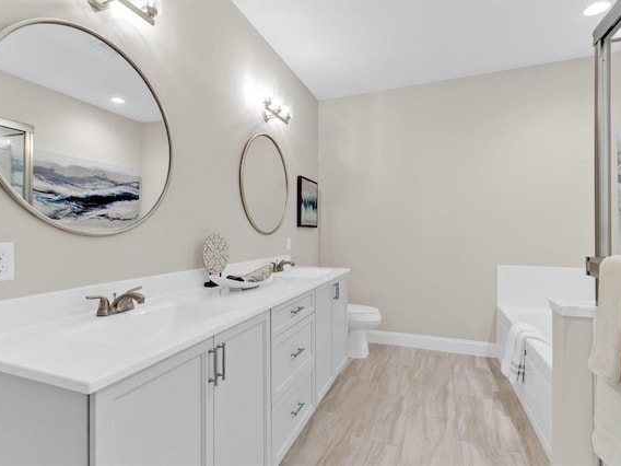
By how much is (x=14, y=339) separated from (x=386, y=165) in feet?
10.9

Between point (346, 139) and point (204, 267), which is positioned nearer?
point (204, 267)

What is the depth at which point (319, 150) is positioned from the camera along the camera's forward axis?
3.89 m

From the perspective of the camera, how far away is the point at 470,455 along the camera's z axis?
72.7 inches

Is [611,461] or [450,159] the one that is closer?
[611,461]

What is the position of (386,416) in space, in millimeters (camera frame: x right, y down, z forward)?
(488, 1185, 2206)

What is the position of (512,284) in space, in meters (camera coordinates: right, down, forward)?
(1.87, 0.48, 3.20)

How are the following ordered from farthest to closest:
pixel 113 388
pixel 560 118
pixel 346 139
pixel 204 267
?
pixel 346 139 > pixel 560 118 > pixel 204 267 > pixel 113 388

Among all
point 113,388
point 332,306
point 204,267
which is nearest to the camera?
point 113,388

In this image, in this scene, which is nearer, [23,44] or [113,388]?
[113,388]

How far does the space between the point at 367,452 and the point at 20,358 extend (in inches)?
67.2

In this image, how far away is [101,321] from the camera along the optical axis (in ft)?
3.85

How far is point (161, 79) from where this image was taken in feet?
5.35

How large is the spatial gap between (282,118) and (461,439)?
2.53 meters

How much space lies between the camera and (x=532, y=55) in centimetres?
298

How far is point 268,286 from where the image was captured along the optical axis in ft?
6.72

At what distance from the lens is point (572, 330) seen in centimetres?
132

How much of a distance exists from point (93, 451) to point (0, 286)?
639 millimetres

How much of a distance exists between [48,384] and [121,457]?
0.25 m

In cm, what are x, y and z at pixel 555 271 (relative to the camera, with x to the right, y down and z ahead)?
(219, 35, 310)

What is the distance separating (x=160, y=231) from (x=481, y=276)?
2.94 metres

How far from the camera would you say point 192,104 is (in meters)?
1.85

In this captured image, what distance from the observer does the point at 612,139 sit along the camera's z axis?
1313mm
